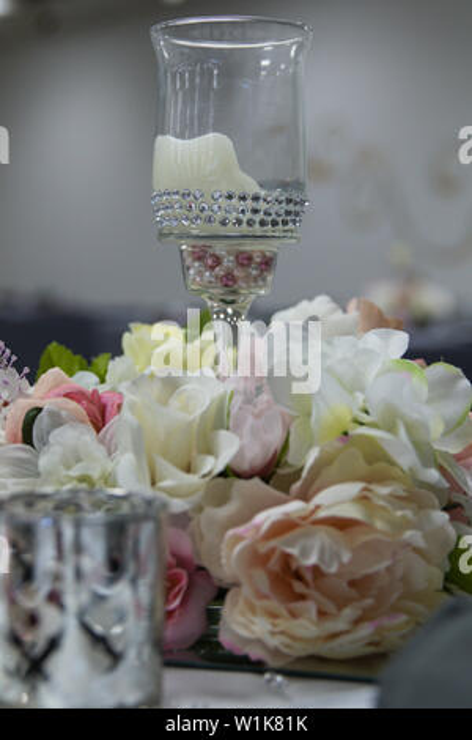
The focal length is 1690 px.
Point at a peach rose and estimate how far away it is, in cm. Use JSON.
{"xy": [337, 562], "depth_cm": 86.7}
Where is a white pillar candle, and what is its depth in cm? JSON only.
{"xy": [199, 166], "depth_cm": 106.1}
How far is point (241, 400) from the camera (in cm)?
94.4
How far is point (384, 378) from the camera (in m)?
0.922
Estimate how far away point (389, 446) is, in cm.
90.0
